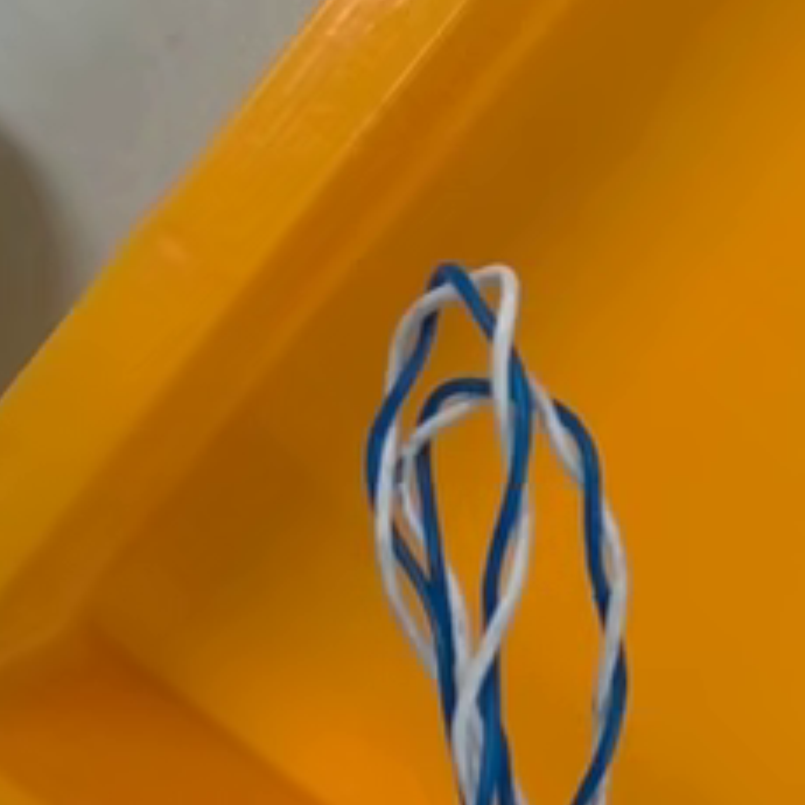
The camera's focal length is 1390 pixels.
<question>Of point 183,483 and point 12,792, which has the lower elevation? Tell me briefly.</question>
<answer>Of point 183,483 and point 12,792, point 183,483 is lower.</answer>
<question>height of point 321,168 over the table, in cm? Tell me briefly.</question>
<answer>Point 321,168 is 6.6 centimeters above the table.</answer>
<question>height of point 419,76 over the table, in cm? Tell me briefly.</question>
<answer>Measured up from the table, point 419,76 is at 6.5 centimeters.</answer>
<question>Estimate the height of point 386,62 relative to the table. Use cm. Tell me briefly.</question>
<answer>Point 386,62 is 6.6 centimeters above the table.</answer>
